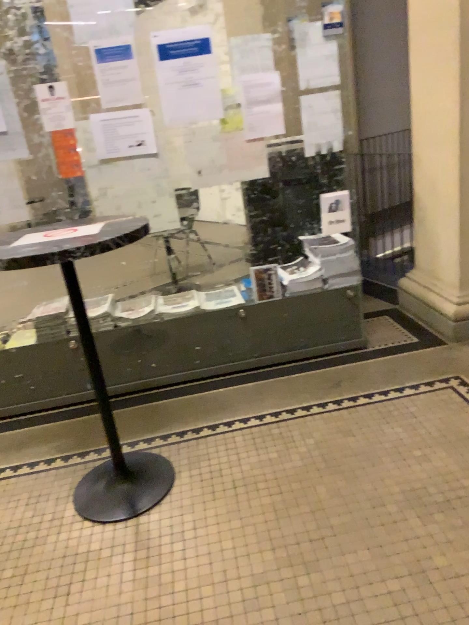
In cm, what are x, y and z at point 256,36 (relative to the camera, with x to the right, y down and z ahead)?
(11, -133, 254)

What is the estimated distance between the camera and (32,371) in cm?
292

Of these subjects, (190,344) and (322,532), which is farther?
(190,344)

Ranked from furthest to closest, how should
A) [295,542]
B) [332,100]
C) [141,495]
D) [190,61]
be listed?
[332,100] → [190,61] → [141,495] → [295,542]

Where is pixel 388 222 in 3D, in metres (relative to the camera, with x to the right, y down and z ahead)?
(1.23, -0.66, 4.09)

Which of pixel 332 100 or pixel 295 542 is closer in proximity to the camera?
pixel 295 542

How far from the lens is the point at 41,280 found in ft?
8.95

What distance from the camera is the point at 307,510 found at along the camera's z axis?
192cm

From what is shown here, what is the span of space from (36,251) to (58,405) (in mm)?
1605

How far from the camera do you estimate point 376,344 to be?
313cm

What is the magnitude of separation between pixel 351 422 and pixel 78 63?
7.00ft

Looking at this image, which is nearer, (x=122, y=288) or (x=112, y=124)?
(x=112, y=124)

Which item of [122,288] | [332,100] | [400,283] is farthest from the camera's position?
[400,283]

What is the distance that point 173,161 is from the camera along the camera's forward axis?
104 inches

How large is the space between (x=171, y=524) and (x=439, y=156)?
7.69ft

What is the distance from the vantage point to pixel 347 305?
3.08 m

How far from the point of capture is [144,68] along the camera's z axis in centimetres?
247

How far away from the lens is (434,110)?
280 centimetres

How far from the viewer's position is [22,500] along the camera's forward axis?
2.23 metres

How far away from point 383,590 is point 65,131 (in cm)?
234

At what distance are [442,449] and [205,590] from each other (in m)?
1.12

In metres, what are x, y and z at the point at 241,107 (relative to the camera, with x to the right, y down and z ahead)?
(0.04, -1.00, 2.59)

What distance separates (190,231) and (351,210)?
1594mm
